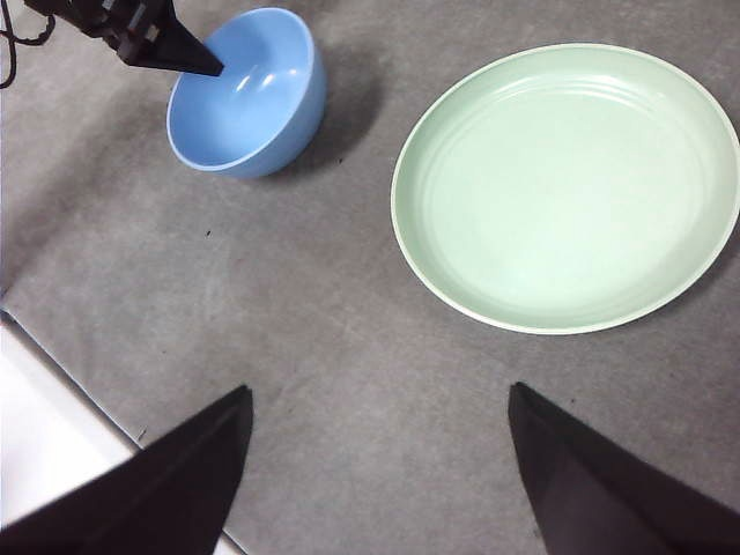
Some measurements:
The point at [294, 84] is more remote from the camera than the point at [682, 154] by 121 millimeters.
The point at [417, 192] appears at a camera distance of 359 millimeters.
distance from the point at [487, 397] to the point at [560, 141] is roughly 178 millimeters
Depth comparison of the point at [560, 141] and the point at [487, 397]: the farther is the point at [560, 141].
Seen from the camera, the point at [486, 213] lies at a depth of 348 millimeters.
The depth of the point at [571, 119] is 354 millimeters.
